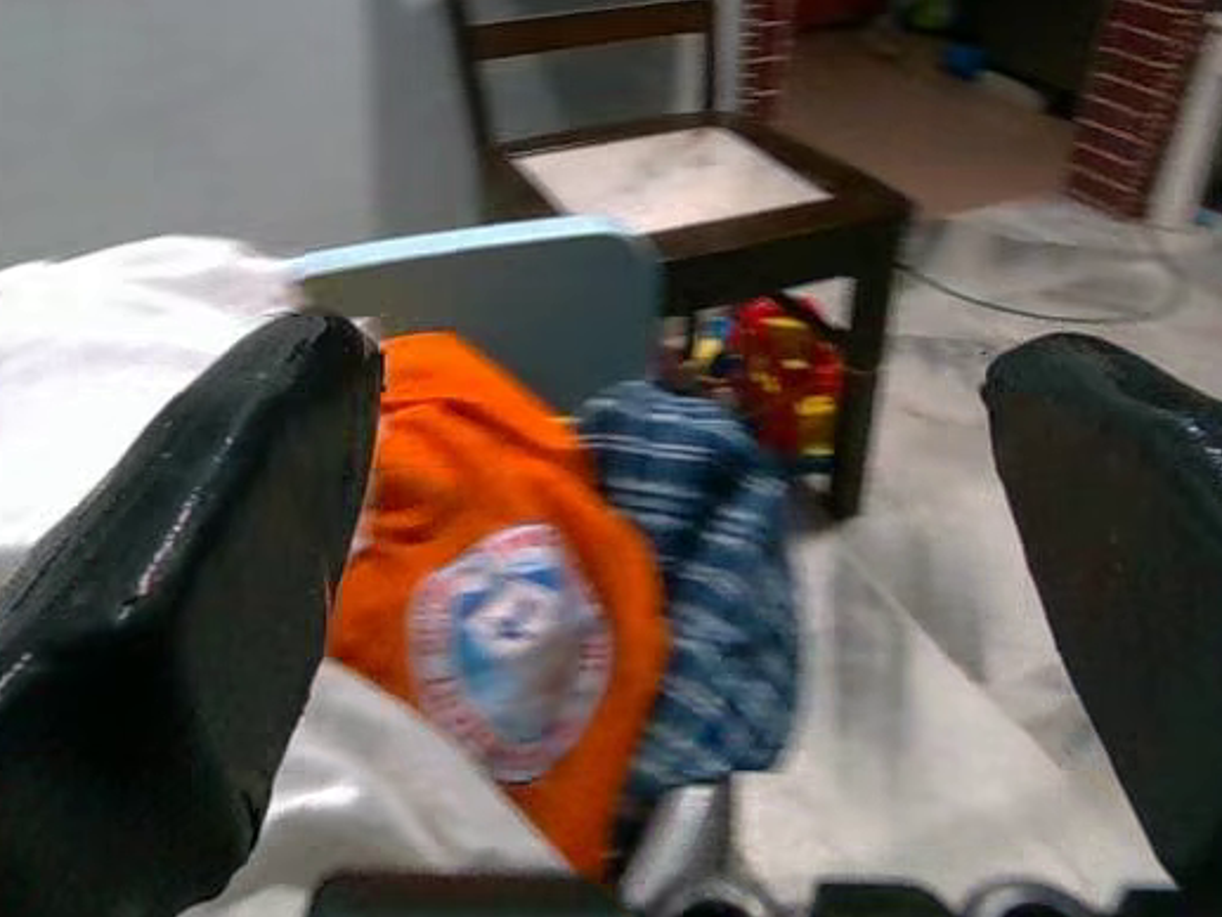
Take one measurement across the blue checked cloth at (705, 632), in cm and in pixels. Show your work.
Actual size ≈ 13.9 cm
Edges: (673, 396), (725, 773)
Apparent size = √((725 − 673)² + (773 − 396)²) = 381 px
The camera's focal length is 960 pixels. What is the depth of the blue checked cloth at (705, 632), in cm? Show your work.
Distance from the camera = focal length × actual size / apparent size = 960 × 13.9 / 381 = 35.0 cm
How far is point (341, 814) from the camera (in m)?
0.200
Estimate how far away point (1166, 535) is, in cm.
7.2
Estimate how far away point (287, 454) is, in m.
0.076
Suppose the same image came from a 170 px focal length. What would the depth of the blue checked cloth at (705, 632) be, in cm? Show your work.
Distance from the camera = focal length × actual size / apparent size = 170 × 13.9 / 381 = 6.2 cm
